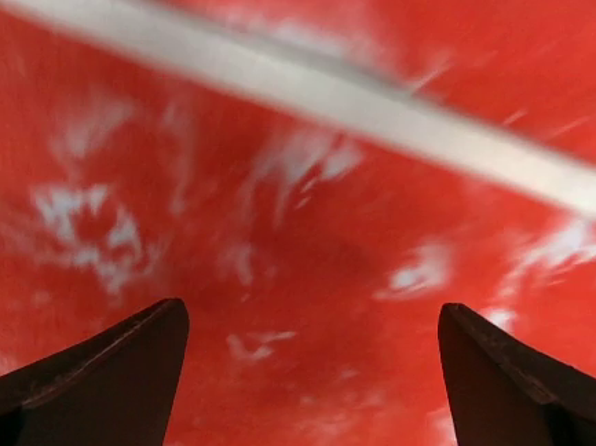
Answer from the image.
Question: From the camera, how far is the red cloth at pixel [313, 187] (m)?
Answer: 0.19 m

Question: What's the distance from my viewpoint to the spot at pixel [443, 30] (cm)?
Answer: 18 cm

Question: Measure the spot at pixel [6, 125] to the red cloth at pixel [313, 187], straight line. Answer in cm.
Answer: 9 cm

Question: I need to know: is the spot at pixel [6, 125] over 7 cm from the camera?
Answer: yes

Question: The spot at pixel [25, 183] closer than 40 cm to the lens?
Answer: yes

